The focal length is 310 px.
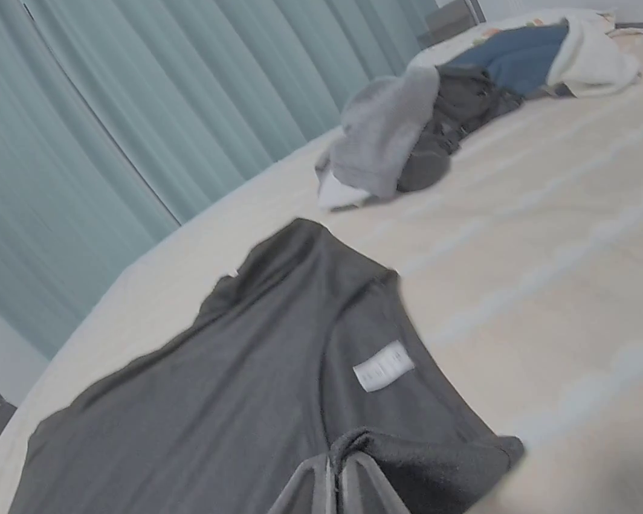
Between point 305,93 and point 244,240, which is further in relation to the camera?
point 305,93

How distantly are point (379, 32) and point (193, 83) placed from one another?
907mm

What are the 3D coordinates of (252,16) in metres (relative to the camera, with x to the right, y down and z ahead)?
(-0.305, -1.082, 1.218)

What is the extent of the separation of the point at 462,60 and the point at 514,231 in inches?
14.19

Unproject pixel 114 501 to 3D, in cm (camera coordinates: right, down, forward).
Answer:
(-17.0, 19.1, 17.8)

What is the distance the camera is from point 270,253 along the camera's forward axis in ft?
1.05

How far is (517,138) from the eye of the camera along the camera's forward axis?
12.64 inches

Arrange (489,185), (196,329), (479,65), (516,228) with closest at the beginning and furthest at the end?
(516,228) → (489,185) → (196,329) → (479,65)

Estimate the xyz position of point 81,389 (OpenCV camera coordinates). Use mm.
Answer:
(-414, 215, 427)

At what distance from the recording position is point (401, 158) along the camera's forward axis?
0.32 m

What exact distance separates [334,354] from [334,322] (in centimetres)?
2.9

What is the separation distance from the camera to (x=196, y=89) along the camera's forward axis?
1326 mm

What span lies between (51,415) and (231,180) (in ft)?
4.23

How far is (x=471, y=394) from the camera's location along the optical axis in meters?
0.13

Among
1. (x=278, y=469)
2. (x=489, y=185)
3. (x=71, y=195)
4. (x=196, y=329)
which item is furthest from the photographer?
(x=71, y=195)

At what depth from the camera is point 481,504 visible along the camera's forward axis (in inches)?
3.52

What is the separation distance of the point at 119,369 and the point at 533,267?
46.1cm

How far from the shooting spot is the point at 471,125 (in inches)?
15.73

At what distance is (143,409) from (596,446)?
0.34 m

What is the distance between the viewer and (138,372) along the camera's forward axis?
33.2 cm

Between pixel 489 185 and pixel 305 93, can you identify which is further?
pixel 305 93

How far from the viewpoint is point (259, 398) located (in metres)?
0.20

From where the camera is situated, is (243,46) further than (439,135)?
Yes
